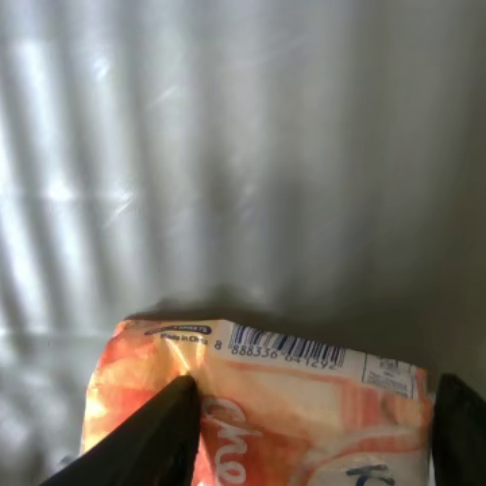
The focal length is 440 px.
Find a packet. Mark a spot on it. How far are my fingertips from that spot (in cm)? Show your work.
Where the fingertips would meet: at (304, 399), depth ≈ 9.5 cm
Packet: at (315, 420), depth ≈ 8.4 cm
Ahead = object depth - fingertip depth = 8.4 - 9.5 = -1.1 cm
Right of the fingertips ≈ 0.2 cm
Down from the fingertips ≈ 0.0 cm
Total distance = √(ahead² + right² + down²) = √((-1.1)² + 0.2² + 0.0²) = 1.1 cm
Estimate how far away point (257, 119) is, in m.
0.088
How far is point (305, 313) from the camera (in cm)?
10.1
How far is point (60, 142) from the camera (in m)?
0.095
